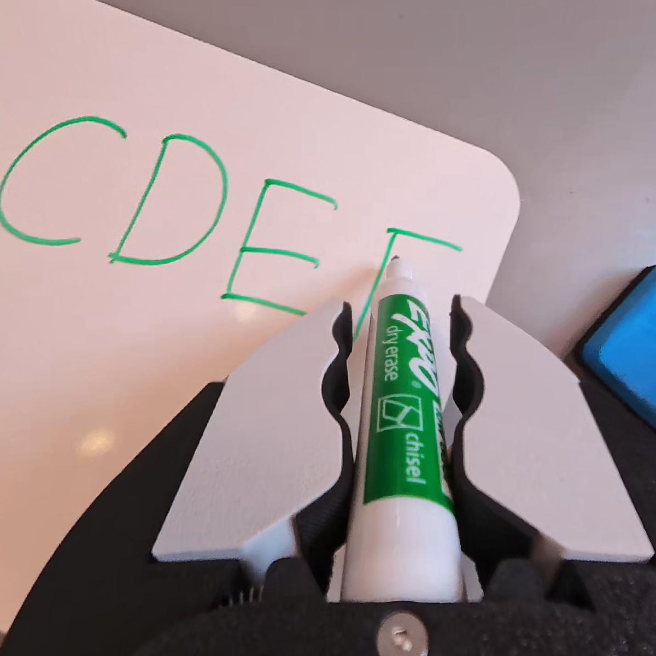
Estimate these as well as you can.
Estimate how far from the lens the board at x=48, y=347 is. about 0.186 meters
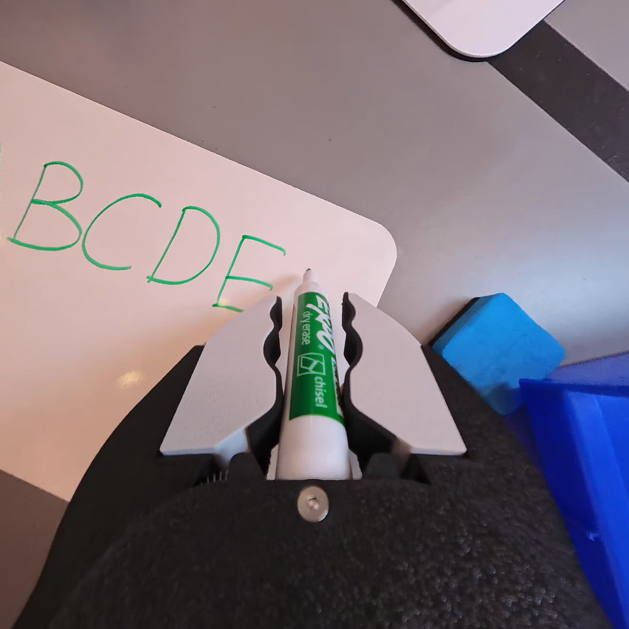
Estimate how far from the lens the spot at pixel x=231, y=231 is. about 0.171 meters
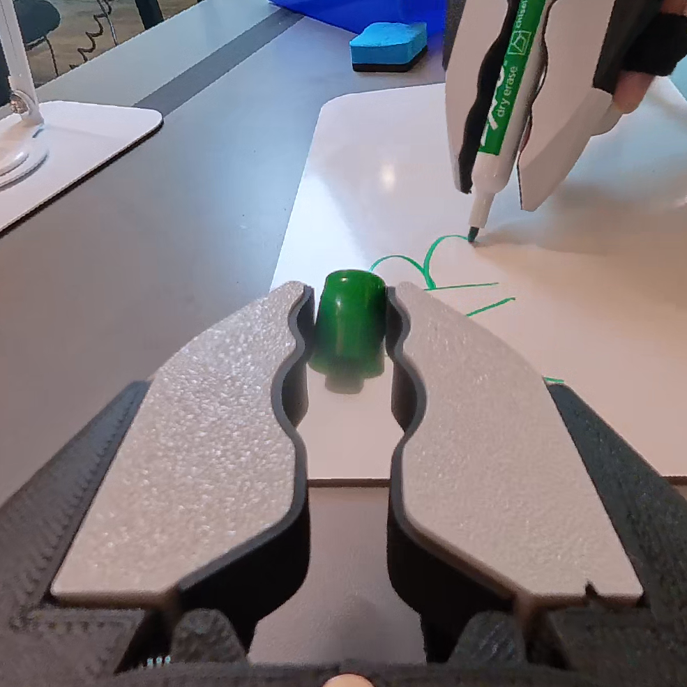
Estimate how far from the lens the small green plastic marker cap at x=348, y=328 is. about 0.127 meters
